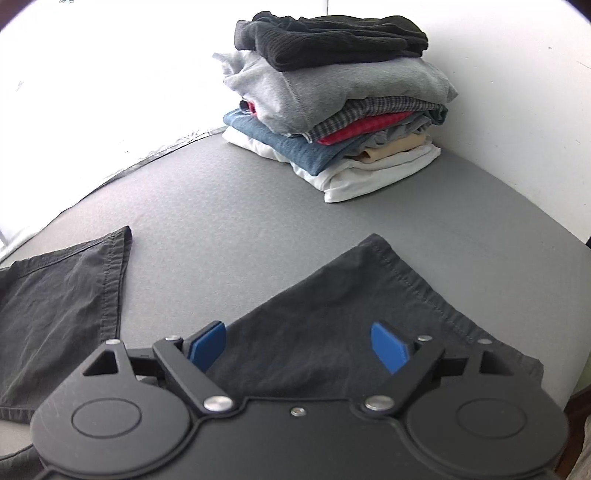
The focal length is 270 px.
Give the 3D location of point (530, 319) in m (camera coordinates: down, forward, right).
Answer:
(0.071, 0.221, 0.256)

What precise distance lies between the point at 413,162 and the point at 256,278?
32.0cm

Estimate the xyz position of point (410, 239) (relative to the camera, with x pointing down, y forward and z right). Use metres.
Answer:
(-0.020, 0.308, 0.129)

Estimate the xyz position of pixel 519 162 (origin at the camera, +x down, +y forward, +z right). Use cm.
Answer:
(-16.7, 35.2, 38.7)

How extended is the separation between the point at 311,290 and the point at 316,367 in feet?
0.238

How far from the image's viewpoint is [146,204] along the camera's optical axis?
1.222ft

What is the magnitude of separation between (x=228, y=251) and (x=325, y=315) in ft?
0.437

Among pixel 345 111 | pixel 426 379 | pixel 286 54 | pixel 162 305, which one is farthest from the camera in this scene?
pixel 345 111

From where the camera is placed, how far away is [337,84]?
0.249m

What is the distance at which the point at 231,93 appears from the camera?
1.709ft

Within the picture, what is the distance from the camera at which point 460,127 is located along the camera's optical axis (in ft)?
1.386

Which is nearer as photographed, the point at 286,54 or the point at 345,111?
the point at 286,54

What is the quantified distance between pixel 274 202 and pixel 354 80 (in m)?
0.186

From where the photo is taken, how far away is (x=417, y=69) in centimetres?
28.7

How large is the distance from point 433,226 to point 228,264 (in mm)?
255

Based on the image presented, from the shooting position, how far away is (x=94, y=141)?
0.380m

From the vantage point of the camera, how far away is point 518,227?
1.050 ft

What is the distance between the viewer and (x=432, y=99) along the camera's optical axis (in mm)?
325

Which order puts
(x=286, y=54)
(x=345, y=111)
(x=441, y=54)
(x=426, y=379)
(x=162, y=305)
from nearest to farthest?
(x=426, y=379) → (x=286, y=54) → (x=162, y=305) → (x=345, y=111) → (x=441, y=54)

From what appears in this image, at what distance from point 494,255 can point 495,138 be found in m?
0.251

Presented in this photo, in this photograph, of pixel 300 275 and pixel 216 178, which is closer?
pixel 300 275

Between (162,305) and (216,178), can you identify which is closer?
(162,305)

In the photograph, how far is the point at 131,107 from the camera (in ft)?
1.306
